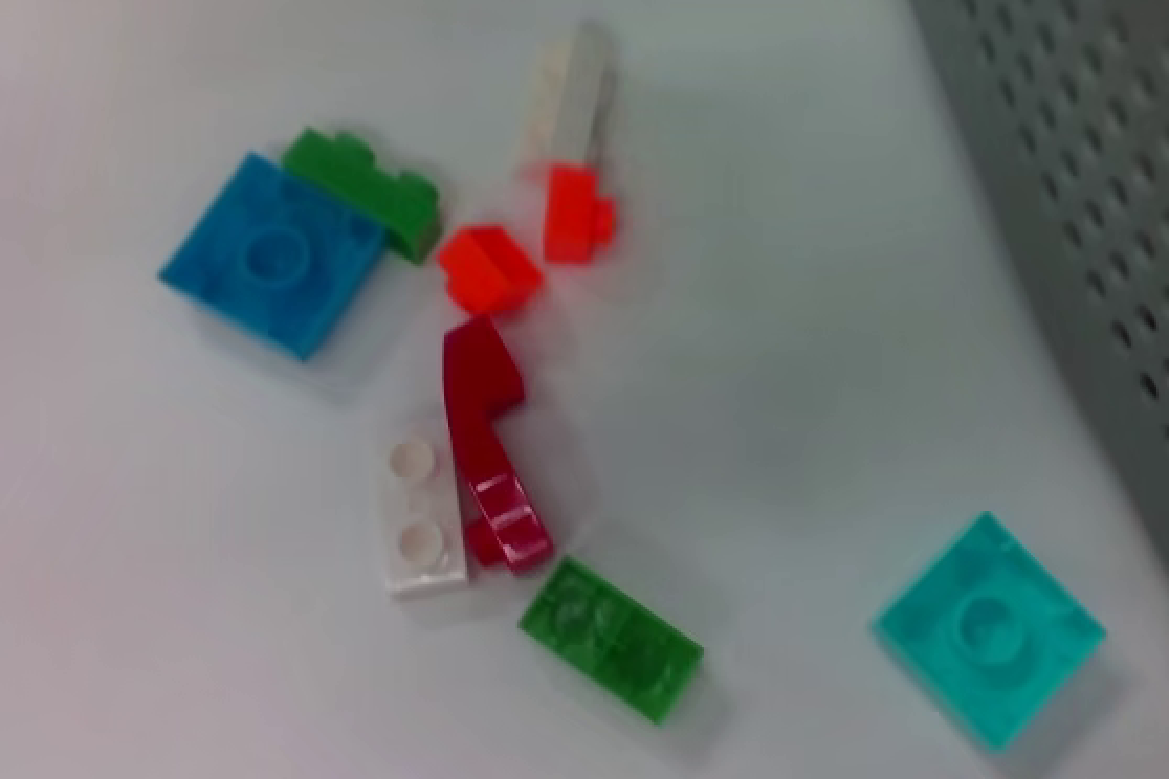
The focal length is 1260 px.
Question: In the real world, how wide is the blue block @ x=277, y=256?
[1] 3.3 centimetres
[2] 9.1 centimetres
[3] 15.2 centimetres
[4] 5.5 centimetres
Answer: 1

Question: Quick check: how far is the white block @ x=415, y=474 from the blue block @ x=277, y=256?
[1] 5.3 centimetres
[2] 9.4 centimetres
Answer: 1

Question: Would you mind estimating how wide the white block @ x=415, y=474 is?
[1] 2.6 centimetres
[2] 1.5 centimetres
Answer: 2

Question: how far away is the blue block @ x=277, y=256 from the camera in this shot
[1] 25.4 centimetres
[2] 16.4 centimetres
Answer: 1

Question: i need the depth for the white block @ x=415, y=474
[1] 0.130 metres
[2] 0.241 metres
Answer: 2

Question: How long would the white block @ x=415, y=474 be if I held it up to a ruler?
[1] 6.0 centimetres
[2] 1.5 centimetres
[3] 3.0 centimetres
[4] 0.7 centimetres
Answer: 3

